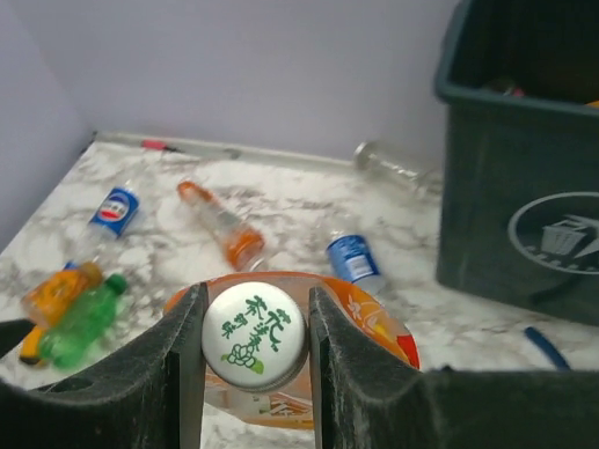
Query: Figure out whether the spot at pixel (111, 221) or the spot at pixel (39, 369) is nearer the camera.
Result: It looks like the spot at pixel (39, 369) is nearer.
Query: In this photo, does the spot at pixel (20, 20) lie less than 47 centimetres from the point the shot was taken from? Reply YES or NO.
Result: NO
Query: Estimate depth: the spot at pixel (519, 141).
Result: I'd say 39 centimetres.
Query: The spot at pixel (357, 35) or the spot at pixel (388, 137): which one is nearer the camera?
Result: Going with the spot at pixel (357, 35).
